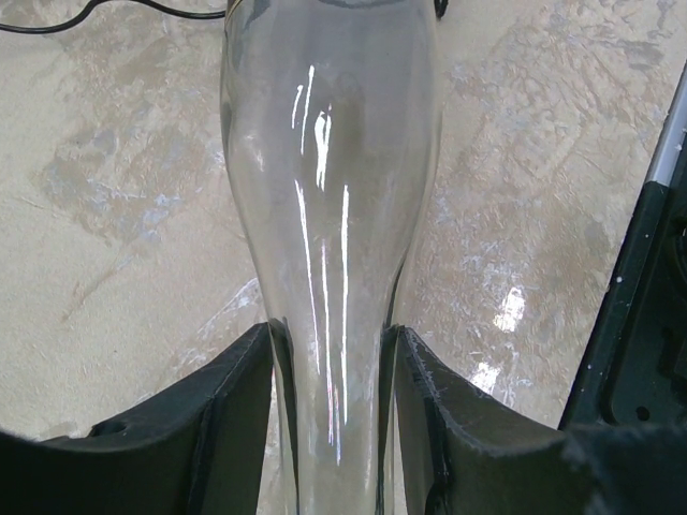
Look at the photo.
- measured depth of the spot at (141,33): 28 centimetres
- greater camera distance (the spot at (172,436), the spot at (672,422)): the spot at (672,422)
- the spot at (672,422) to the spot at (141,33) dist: 35 centimetres
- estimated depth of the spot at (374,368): 13 centimetres
